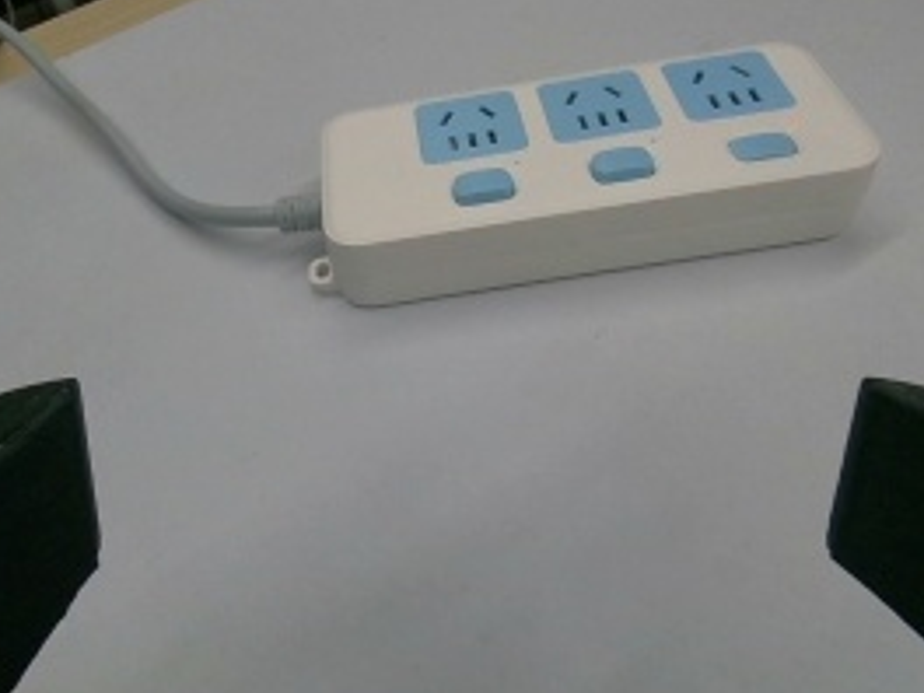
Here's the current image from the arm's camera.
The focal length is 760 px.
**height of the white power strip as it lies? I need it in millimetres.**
31

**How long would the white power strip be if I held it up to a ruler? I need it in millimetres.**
166

